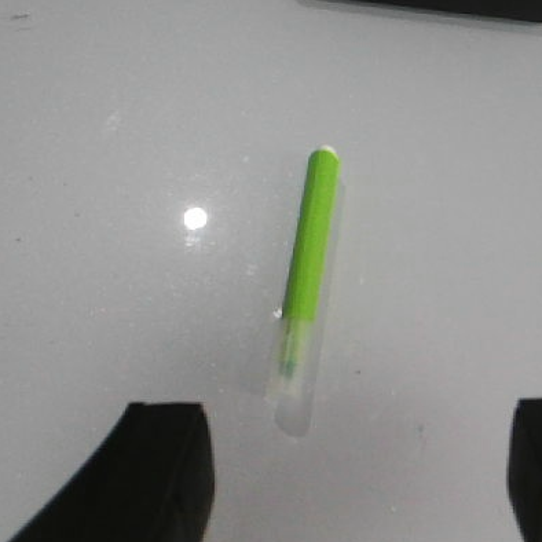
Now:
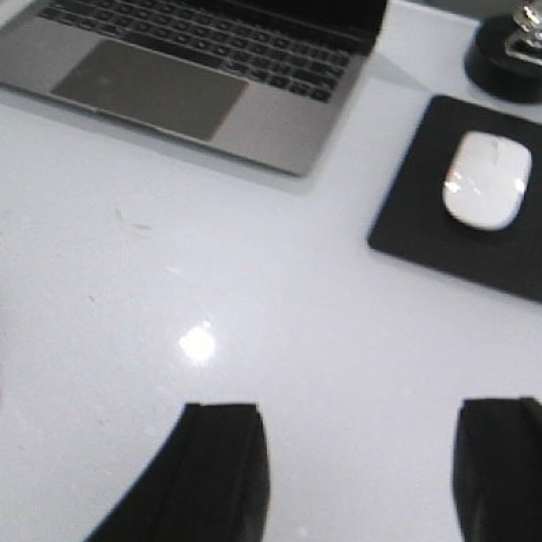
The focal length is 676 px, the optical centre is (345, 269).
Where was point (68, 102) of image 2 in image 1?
out of view
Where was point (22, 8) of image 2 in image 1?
out of view
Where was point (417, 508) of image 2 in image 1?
[393, 264]
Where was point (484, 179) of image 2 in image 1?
out of view
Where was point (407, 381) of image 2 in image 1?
[364, 134]
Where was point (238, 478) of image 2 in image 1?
on the gripper
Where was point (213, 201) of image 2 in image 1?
out of view
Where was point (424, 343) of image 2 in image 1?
[377, 89]
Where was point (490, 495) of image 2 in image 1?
on the gripper
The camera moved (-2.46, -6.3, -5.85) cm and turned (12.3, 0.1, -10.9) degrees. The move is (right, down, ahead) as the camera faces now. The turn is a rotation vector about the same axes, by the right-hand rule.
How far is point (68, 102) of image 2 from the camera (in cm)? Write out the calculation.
Same point in image 1: out of view, so can't triangulate
Estimated depth ≈ 54.3 cm
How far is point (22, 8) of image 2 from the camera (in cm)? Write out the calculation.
Same point in image 1: out of view, so can't triangulate
Estimated depth ≈ 62.4 cm
